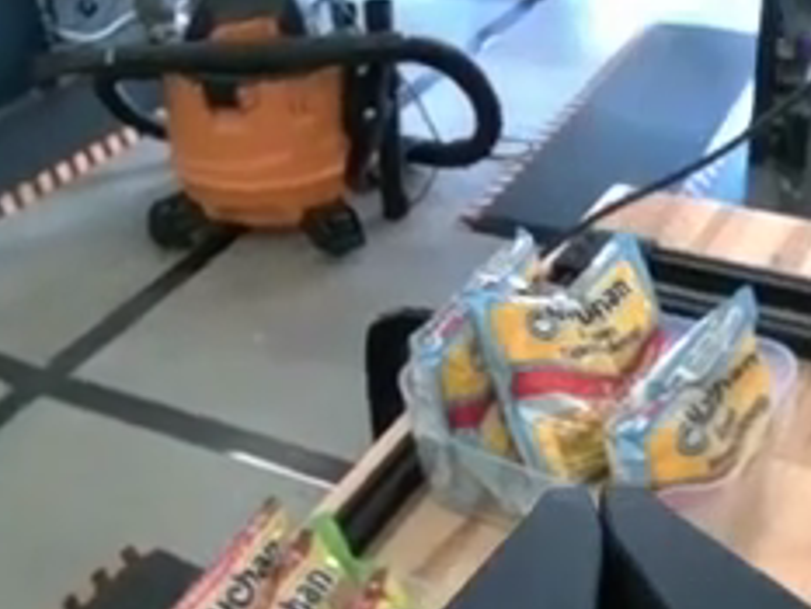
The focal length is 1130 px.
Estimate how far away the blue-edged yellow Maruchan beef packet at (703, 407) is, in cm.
59.1
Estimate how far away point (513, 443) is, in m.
0.623
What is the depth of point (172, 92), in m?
2.379
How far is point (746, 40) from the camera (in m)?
3.207
